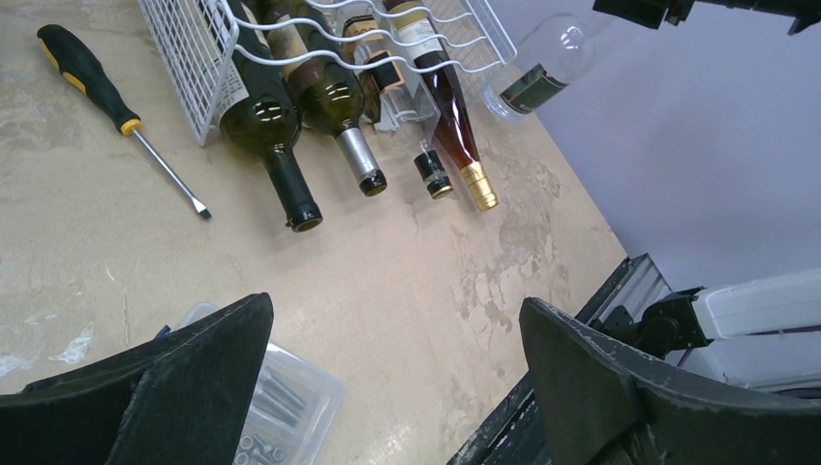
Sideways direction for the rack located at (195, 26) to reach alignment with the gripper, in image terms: right.
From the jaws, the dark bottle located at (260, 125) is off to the left as seen in the photo.
